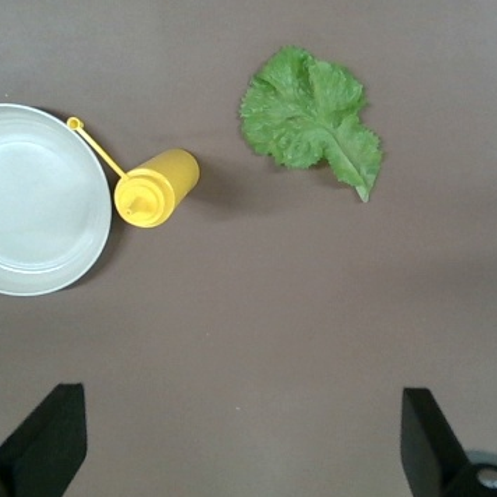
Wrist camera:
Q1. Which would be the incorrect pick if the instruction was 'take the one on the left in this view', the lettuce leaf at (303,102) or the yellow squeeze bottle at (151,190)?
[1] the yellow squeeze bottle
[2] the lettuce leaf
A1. 2

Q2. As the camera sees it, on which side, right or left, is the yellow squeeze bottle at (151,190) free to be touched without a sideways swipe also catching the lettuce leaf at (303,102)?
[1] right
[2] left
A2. 2

